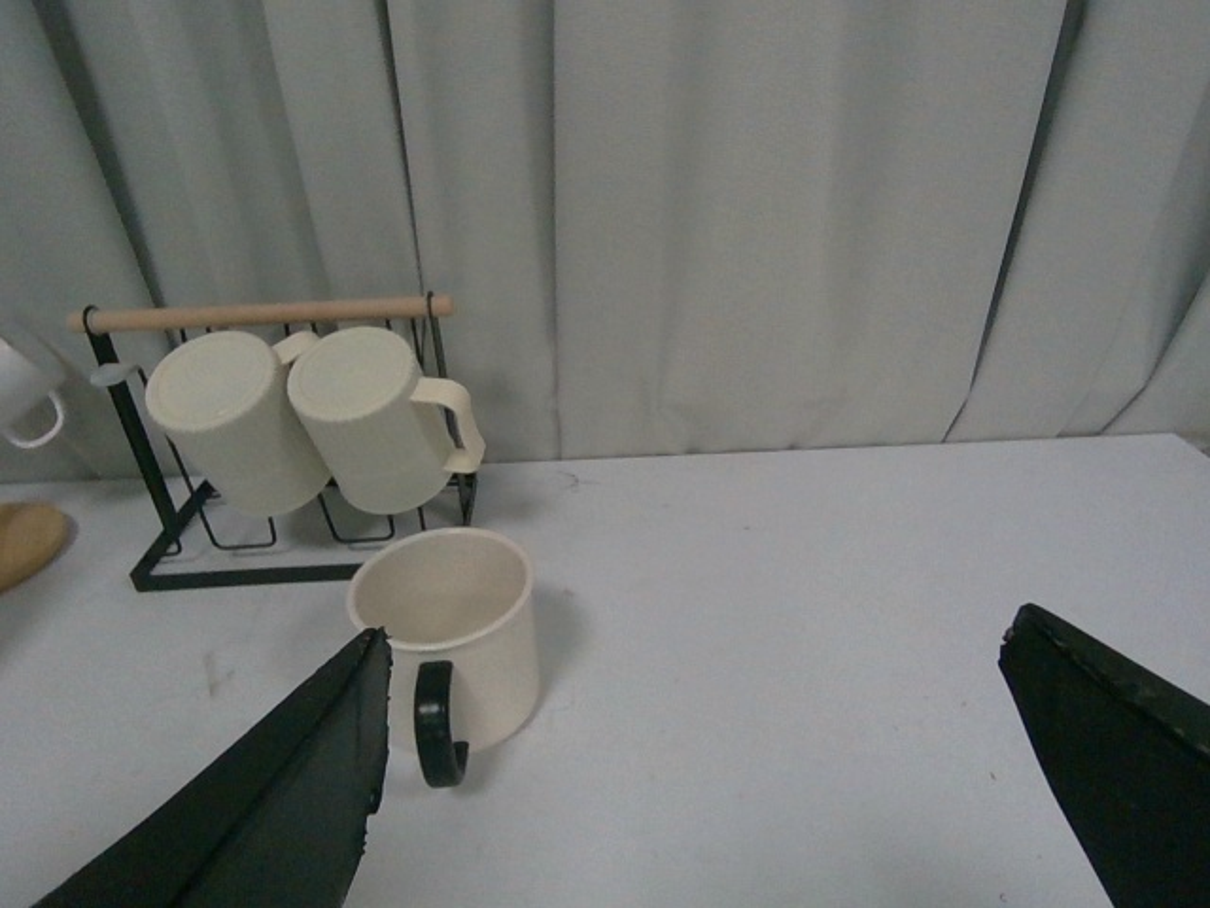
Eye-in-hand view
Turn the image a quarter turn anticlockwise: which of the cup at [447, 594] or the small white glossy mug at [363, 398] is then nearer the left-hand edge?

the small white glossy mug

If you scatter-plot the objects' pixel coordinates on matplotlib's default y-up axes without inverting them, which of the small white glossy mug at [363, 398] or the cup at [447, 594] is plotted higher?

the cup

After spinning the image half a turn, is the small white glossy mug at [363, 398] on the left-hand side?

no

